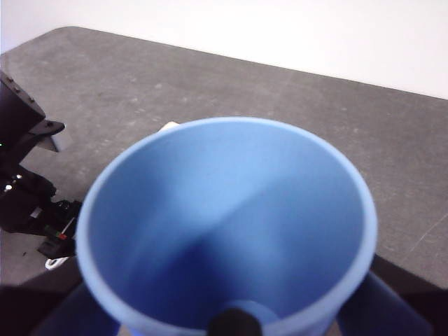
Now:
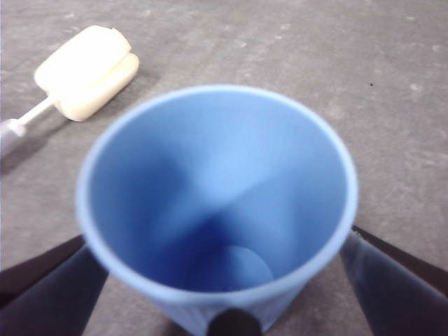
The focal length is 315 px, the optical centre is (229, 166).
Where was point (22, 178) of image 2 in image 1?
hidden
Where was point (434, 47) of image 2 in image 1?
[354, 130]
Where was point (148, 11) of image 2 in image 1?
[185, 98]
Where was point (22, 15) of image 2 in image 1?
[101, 98]
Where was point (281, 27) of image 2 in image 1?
[268, 113]
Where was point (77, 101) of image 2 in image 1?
hidden
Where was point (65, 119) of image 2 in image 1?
hidden
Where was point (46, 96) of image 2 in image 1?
hidden
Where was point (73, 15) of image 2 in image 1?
[136, 99]
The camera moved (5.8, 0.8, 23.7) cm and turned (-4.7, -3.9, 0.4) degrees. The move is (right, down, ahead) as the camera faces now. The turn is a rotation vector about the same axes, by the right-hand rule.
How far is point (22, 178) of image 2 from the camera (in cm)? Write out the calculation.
In image 1: hidden, so can't triangulate
Estimated depth ≈ 23.6 cm
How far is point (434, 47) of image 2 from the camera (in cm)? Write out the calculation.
In image 1: (354, 130)
Lens distortion: small
Corrected for the turn = (354, 130) rotated by (4.7, 3.9, -0.4) degrees = (381, 101)
Parallax in y = 101 − 47 = 54 px
Pixels from centre = 101 − 166 = -65 px
Depth = (focal length × move down − pixels from centre × move ahead) / parallax = (315 × 0.8 − (-65) × 23.7) / 54 = (252 − (-1540.5)) / 54 = 1792.5 / 54 = 33.2 cm
